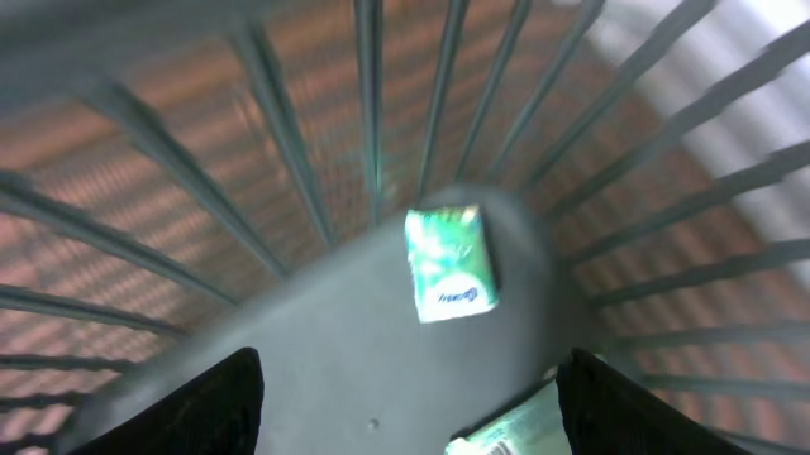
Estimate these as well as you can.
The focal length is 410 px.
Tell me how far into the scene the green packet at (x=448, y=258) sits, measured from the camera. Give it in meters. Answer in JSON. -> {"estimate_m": 0.285}
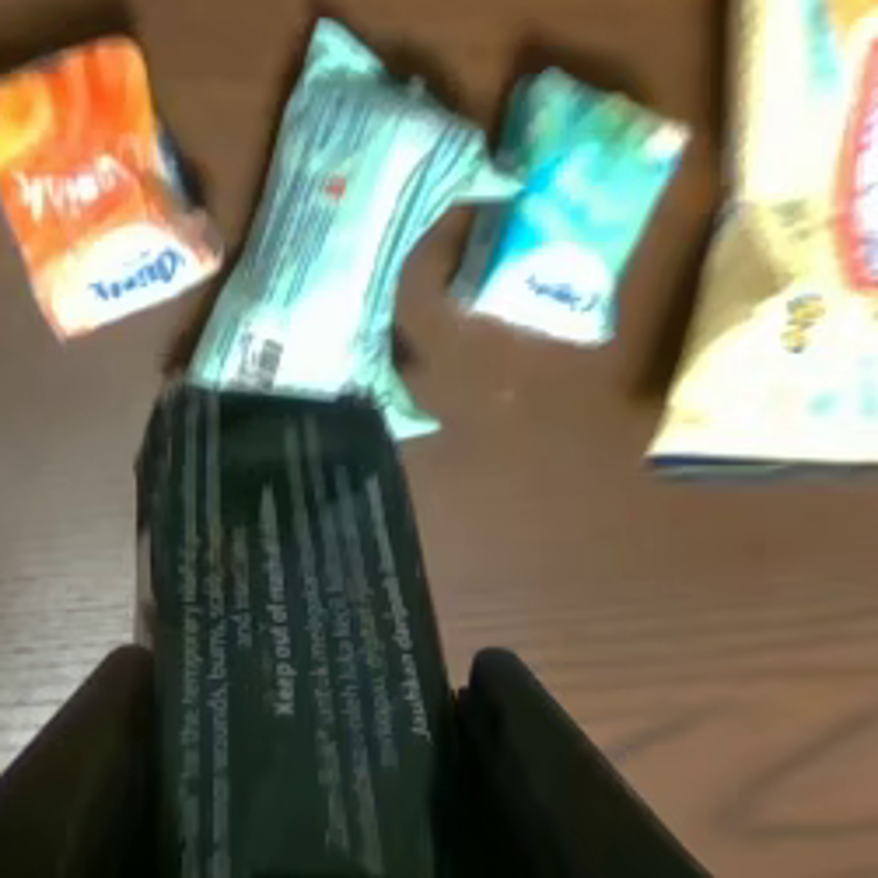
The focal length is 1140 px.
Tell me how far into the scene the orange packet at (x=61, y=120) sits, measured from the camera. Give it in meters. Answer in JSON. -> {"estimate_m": 0.303}
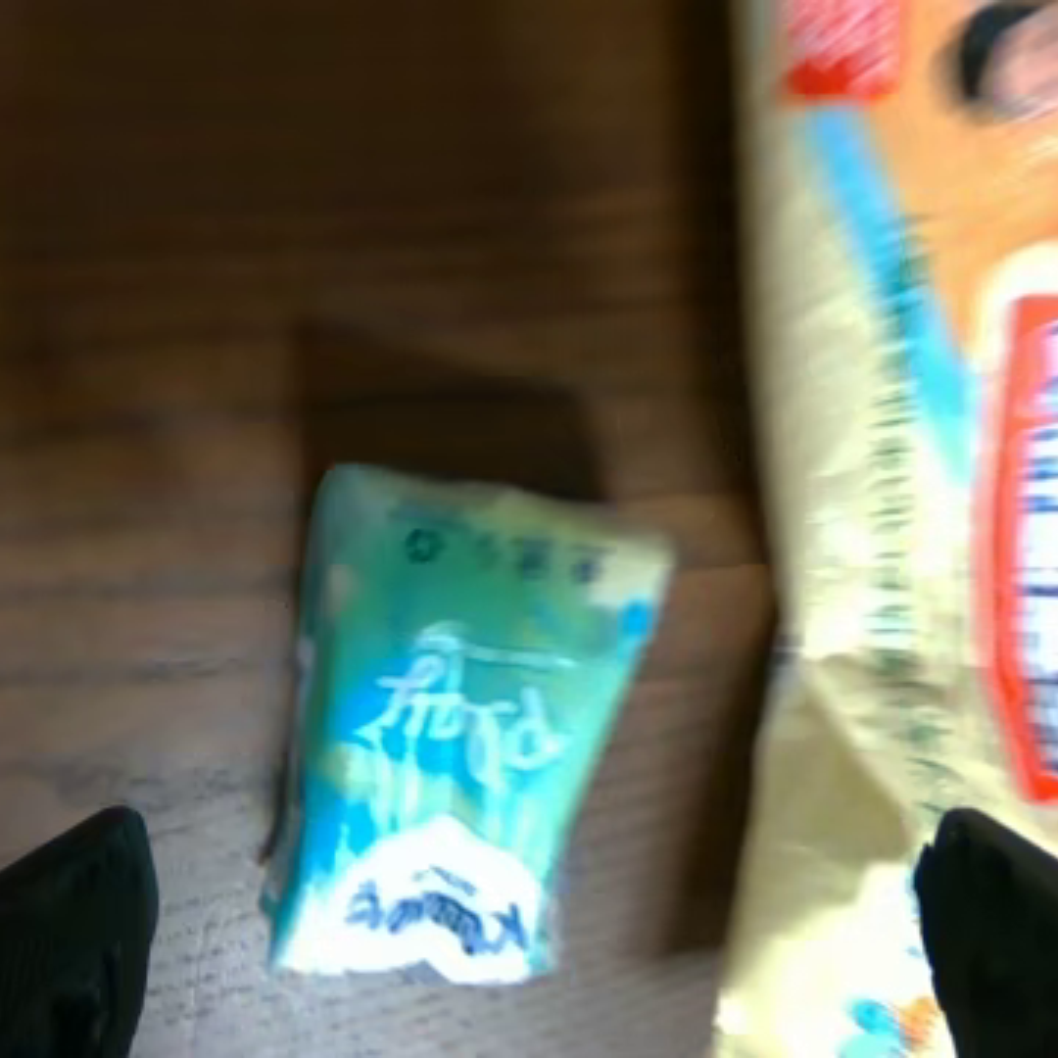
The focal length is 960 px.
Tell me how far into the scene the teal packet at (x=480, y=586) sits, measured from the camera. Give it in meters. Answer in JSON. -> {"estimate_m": 0.129}
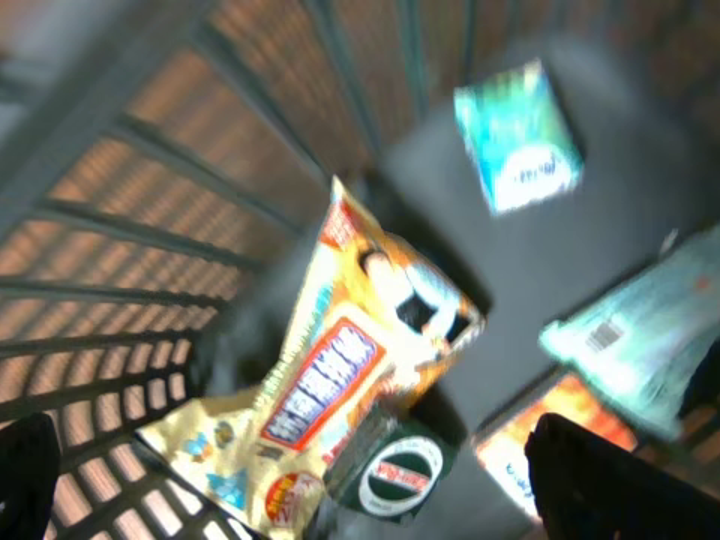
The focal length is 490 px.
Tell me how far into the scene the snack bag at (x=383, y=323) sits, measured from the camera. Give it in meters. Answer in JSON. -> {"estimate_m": 0.285}
